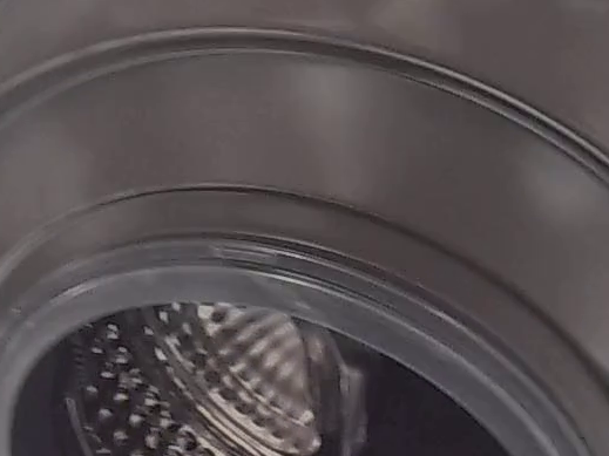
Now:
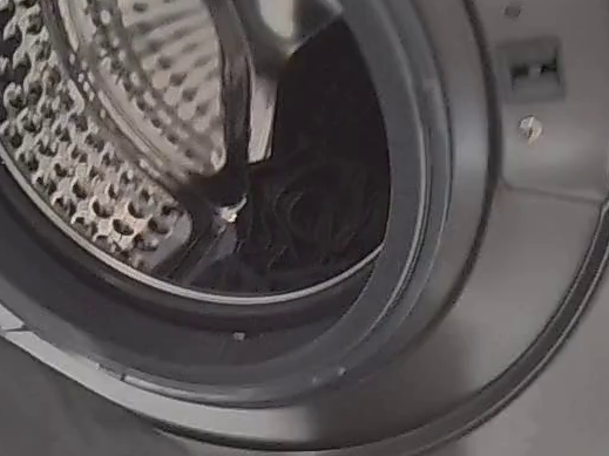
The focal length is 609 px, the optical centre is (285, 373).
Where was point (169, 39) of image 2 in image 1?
[253, 339]
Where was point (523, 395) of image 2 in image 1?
out of view
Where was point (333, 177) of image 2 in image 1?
out of view
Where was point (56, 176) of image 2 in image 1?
out of view
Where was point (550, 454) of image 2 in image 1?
out of view
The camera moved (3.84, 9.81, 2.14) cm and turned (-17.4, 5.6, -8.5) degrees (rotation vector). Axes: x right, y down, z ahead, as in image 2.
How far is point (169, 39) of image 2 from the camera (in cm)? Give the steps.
Same point in image 1: (253, 339)
Lens distortion: too large to triangulate
Depth ≈ 49.7 cm
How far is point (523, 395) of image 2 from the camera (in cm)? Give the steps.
Same point in image 1: out of view, so can't triangulate
Depth ≈ 28.4 cm
